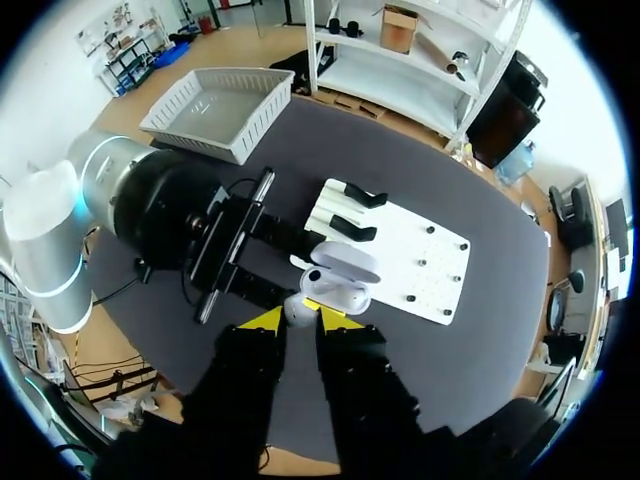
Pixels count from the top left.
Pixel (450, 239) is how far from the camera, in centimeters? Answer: Maybe 31.4 centimeters.
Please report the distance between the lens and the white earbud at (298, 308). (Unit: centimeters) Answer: Approximately 10.6 centimeters.
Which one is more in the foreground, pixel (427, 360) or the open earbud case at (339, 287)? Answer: The open earbud case at (339, 287) is in front.
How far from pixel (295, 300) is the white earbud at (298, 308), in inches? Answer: That's roughly 0.2 inches.
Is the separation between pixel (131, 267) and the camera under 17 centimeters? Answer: No.
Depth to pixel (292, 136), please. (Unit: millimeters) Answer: It's 395 millimeters away.
